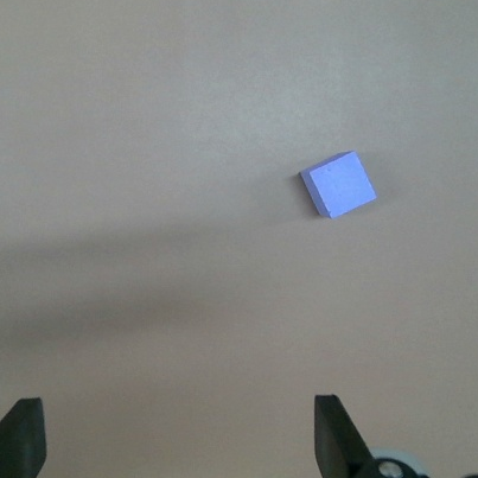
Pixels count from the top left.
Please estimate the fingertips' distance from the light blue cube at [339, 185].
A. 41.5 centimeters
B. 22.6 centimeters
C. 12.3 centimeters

A. 41.5 centimeters

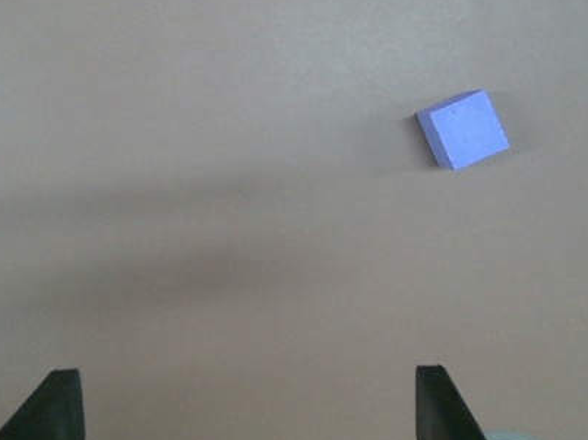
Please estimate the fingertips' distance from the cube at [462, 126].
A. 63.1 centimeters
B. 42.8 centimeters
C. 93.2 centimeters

B. 42.8 centimeters

